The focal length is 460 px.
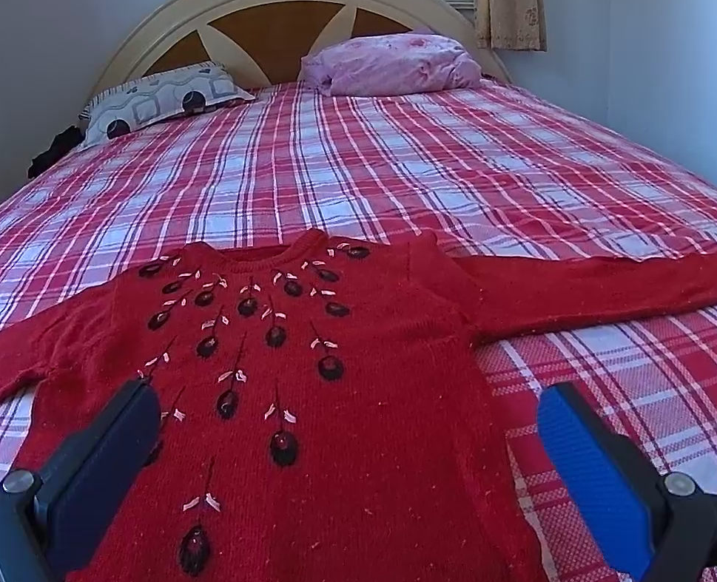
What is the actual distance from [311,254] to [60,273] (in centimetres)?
34.3

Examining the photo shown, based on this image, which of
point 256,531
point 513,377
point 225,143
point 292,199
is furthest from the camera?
point 225,143

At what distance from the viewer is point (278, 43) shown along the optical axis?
1.58 meters

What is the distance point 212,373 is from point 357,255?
0.20m

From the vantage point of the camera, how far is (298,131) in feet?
3.23

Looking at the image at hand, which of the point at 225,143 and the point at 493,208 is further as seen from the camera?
the point at 225,143

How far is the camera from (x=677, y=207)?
1.773 ft

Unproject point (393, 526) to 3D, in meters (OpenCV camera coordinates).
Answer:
(0.019, 0.129, 0.226)

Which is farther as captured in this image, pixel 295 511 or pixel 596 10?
pixel 596 10

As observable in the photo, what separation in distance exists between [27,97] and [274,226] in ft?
6.11

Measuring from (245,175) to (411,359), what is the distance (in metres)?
0.54

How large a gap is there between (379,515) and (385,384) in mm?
104

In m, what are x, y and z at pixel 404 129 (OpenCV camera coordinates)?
(0.101, -0.348, 0.942)

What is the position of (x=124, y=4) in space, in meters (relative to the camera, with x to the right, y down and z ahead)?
(-0.974, -1.168, 1.438)

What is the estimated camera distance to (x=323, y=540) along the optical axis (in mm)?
221

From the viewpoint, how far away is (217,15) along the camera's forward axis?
1486mm

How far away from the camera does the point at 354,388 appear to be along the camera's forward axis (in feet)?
1.04

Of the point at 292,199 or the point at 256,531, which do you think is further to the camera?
the point at 292,199

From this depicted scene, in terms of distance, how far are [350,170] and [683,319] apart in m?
0.55

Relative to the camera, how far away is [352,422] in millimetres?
293

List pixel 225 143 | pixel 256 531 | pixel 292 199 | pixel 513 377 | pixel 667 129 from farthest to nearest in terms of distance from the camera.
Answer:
pixel 667 129, pixel 225 143, pixel 292 199, pixel 513 377, pixel 256 531

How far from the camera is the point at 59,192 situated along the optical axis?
0.82 meters

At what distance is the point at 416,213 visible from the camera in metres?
0.57
